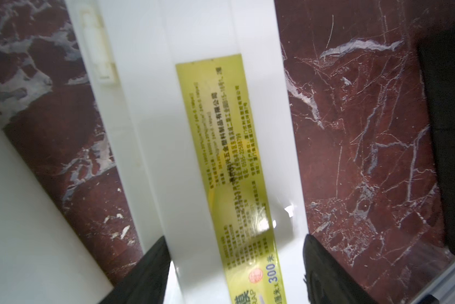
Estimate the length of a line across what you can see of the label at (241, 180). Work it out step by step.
Real size ≈ 2.9 cm
Edges: (205, 188), (263, 177)
Apparent size = sqrt((263 - 205)^2 + (188 - 177)^2) = 59 px
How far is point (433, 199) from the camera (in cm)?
28.9
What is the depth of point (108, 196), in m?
0.156
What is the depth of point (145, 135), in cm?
7.8
